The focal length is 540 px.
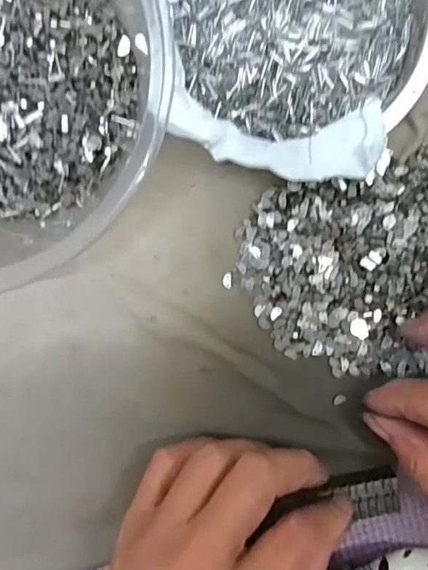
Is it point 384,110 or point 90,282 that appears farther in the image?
point 90,282

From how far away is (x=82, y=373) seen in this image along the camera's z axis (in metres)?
0.249

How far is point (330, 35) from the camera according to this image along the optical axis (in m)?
0.221

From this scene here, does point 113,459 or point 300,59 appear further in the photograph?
point 113,459

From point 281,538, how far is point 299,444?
50 millimetres

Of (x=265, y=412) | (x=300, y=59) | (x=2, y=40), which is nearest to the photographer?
(x=2, y=40)

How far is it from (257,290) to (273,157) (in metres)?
0.062

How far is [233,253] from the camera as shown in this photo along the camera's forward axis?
240mm

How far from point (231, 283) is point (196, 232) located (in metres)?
0.028

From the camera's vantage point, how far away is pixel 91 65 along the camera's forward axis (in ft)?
0.670

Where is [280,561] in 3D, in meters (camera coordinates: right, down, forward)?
(0.024, 0.099, 0.202)

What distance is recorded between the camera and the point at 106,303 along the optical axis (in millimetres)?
244

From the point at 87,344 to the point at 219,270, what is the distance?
0.220 ft

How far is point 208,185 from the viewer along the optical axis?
236mm

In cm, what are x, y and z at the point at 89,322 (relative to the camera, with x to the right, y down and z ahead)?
(-5.5, 1.6, 24.5)

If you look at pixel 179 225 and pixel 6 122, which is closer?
pixel 6 122

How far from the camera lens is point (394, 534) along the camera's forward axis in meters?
0.267

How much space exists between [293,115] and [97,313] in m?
0.121

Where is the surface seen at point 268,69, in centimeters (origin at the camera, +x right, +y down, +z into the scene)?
(2.3, -9.3, 22.6)

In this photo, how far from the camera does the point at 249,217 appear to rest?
9.29 inches

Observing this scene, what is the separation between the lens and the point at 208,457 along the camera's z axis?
222mm

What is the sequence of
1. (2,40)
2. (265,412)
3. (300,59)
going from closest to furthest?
(2,40), (300,59), (265,412)

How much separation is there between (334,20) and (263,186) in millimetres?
76
